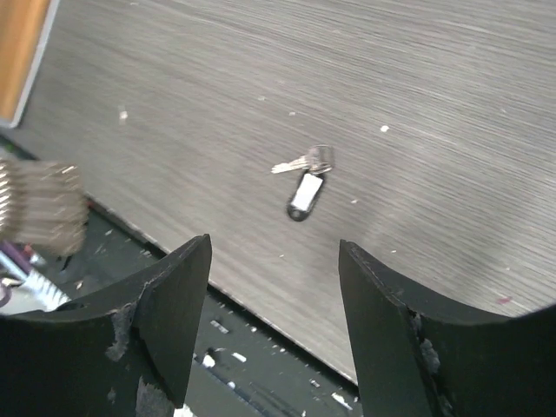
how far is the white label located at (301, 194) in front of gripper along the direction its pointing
It's 11.2cm.
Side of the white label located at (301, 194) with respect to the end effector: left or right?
Right, that's it.
